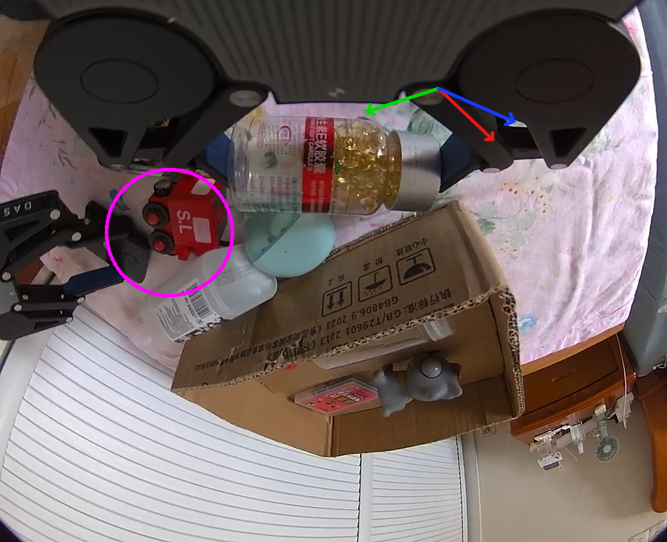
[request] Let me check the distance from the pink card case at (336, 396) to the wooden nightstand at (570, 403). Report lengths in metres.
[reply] 0.897
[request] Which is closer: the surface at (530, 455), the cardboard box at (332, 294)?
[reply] cardboard box at (332, 294)
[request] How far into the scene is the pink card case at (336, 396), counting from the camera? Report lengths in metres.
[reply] 0.315
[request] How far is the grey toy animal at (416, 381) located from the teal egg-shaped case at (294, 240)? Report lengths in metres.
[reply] 0.153
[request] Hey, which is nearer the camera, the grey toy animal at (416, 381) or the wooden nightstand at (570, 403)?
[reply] grey toy animal
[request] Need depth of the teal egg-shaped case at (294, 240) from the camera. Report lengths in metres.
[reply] 0.181
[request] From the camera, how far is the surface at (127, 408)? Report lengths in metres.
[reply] 0.375
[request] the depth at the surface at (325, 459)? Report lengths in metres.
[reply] 0.619
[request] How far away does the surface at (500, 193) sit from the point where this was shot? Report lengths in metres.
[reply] 0.173
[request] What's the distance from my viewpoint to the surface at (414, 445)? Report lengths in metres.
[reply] 0.312
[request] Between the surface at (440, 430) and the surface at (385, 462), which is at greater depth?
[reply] surface at (385, 462)
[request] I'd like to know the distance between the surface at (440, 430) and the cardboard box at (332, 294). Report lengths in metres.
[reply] 0.249
